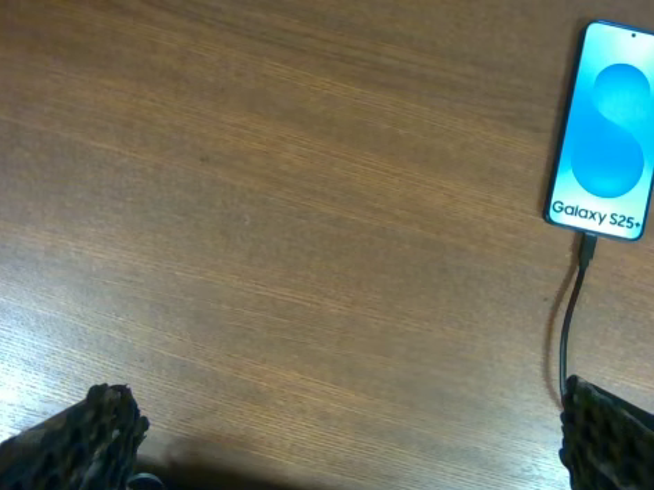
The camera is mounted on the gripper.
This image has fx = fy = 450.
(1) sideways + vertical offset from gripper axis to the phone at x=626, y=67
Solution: 0.204 m right / 0.048 m up
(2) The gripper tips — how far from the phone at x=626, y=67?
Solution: about 0.359 m
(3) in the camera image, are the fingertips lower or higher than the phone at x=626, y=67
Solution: lower
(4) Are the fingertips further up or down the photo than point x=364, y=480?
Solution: up
